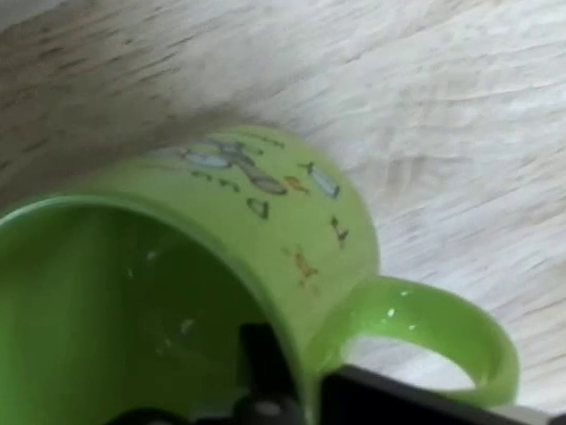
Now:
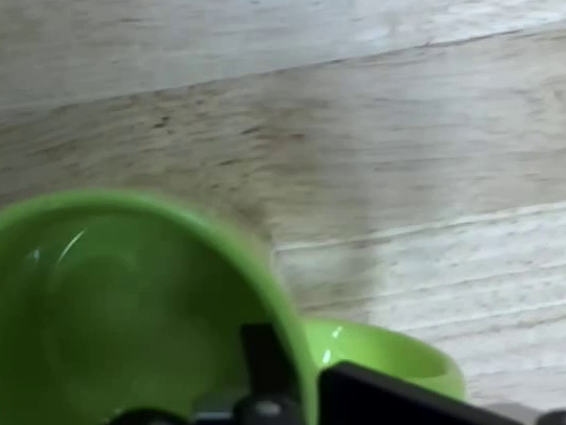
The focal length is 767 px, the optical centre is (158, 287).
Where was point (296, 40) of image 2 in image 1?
out of view
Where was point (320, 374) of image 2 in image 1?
on the gripper
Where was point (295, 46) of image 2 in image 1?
out of view
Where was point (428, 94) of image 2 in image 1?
out of view
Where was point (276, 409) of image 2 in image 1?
on the gripper
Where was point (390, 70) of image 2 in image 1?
out of view
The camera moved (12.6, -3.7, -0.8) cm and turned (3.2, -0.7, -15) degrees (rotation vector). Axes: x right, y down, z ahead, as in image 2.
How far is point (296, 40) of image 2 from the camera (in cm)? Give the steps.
Same point in image 1: out of view, so can't triangulate
Estimated depth ≈ 22.7 cm
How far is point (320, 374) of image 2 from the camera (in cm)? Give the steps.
Same point in image 1: it moves with the camera, so can't triangulate
Estimated depth ≈ 15.2 cm
